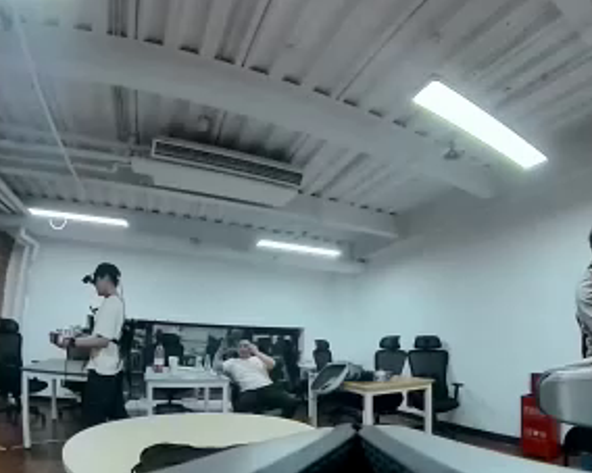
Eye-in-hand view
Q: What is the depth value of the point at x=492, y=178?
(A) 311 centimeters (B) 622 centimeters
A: A
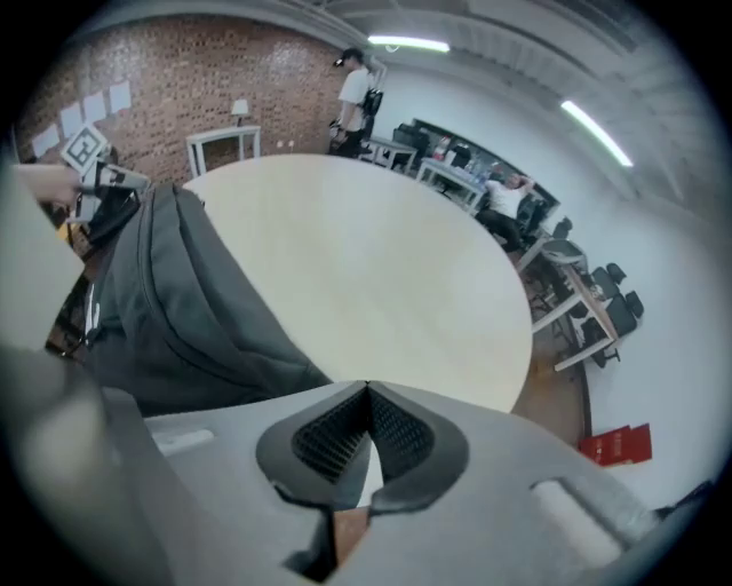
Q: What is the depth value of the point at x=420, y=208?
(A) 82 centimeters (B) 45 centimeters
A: B
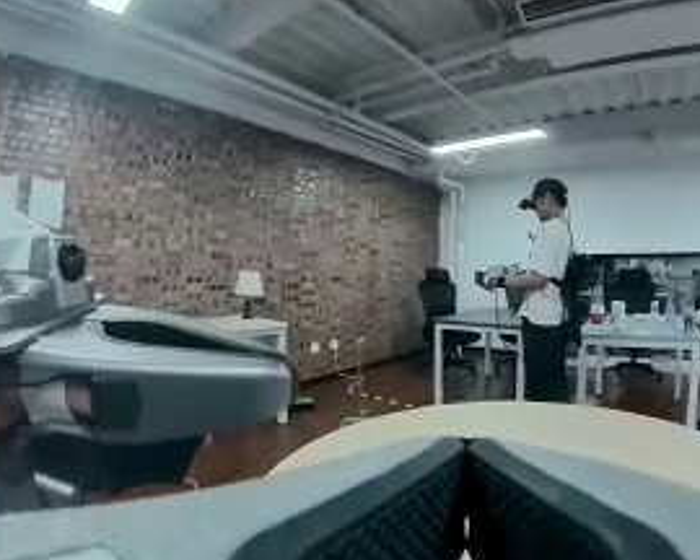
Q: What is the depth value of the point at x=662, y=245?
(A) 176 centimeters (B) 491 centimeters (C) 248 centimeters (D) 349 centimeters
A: D
